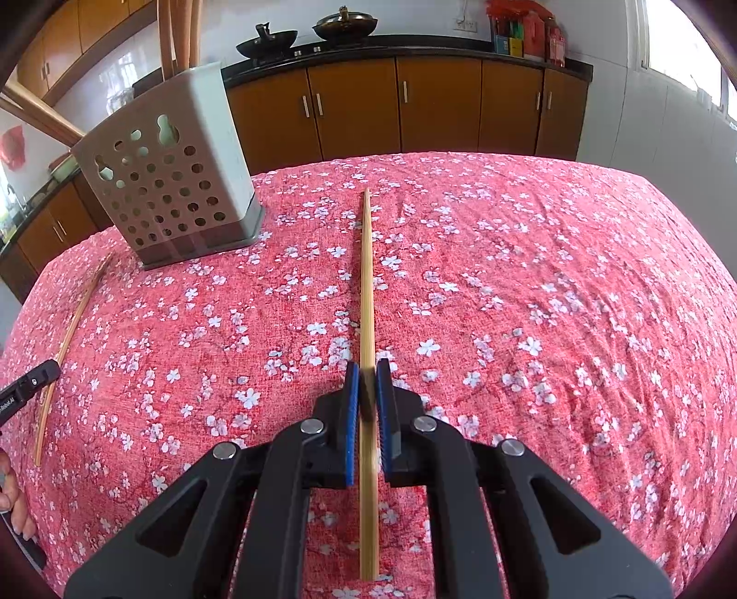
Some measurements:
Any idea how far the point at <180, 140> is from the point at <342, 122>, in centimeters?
~119.5 cm
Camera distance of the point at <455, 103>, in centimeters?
~106.6 cm
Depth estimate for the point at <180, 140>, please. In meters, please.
~0.132 m
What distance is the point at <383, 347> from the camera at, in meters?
~0.141 m
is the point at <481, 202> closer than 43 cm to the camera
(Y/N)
Y
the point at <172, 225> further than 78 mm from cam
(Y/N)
Y
